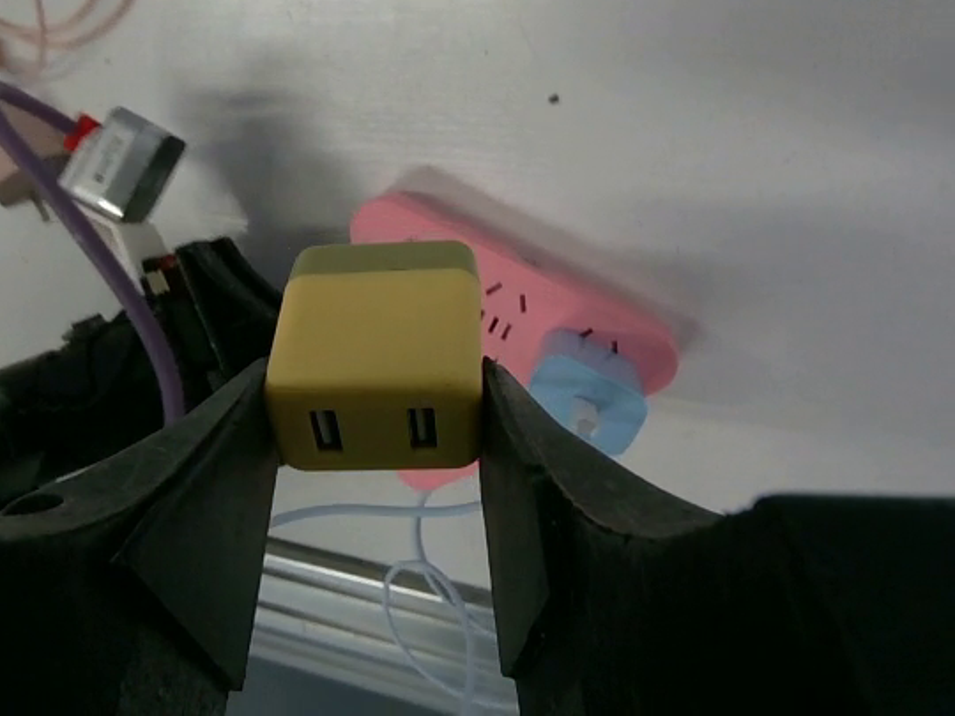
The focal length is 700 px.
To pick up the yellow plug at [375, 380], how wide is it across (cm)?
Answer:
3.9 cm
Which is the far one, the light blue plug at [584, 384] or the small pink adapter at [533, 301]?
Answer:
the small pink adapter
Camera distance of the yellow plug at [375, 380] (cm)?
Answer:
12.5 cm
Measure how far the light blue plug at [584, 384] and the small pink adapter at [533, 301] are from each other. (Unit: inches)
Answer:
2.0 in
